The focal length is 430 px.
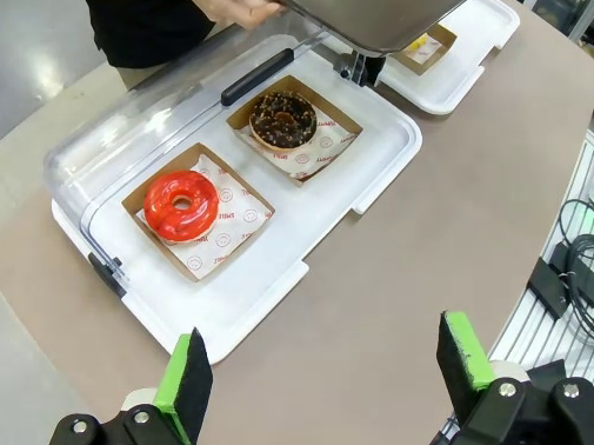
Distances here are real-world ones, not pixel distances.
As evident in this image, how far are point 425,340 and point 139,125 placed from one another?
15.99 inches

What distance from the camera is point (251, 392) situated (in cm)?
45.0

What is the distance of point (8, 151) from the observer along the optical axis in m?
1.510

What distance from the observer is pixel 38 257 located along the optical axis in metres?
0.479

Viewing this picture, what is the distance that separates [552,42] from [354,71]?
1.939 ft

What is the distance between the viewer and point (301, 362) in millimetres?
473

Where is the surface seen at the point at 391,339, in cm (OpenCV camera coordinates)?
(11.4, 14.2, 49.5)

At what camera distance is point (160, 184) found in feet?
1.635

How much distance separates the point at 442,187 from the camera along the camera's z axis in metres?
0.594

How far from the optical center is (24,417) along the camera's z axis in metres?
1.111

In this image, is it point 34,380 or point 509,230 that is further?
point 34,380

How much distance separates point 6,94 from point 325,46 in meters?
1.751

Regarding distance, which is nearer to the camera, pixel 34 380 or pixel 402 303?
pixel 402 303

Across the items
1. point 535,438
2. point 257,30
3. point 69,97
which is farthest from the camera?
point 69,97

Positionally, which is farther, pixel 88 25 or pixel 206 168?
pixel 88 25

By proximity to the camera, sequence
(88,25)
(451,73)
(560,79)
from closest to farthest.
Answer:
(451,73) < (560,79) < (88,25)

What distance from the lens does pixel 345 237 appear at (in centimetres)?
54.3

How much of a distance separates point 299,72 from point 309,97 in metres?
0.059

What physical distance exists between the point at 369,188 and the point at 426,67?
0.905 feet

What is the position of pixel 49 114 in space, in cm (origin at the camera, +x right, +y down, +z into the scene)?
(-108.0, -46.5, 160.7)

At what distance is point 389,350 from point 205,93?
13.95 inches

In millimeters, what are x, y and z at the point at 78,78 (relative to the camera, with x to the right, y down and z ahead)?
(-1005, -658, 1703)

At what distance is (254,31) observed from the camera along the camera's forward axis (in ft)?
1.421
